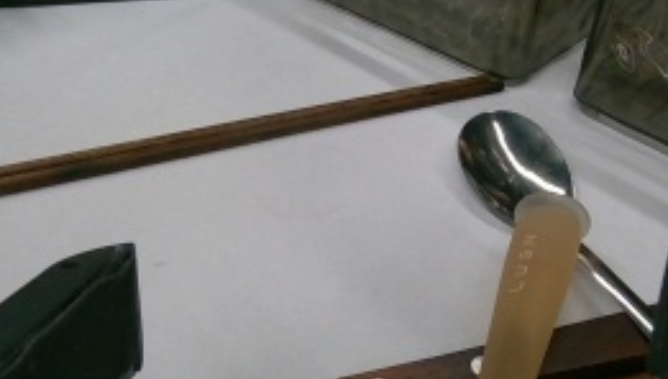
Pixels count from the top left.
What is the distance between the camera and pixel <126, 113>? About 24.7 centimeters.
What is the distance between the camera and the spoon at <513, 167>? About 17.7 centimeters.
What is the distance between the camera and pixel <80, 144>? About 23.4 centimeters.
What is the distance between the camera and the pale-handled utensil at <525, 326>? About 13.1 centimeters.
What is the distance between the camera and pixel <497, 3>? About 21.2 centimeters.
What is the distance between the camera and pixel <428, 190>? About 19.0 centimeters.
